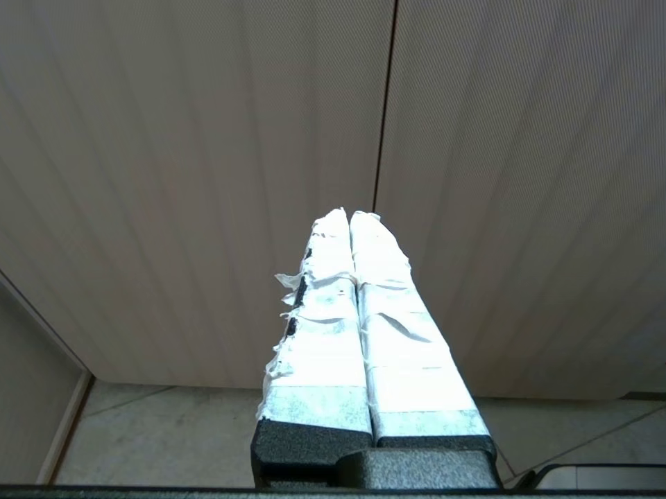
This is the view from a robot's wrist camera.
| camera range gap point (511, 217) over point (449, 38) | 4.9 inches. |
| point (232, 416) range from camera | 29.4 inches. |
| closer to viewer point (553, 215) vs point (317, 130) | Point (317, 130). |
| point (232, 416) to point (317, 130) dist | 22.3 inches. |
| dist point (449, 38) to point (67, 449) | 31.3 inches. |
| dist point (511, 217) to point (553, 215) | 1.4 inches. |
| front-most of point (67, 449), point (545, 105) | Point (545, 105). |
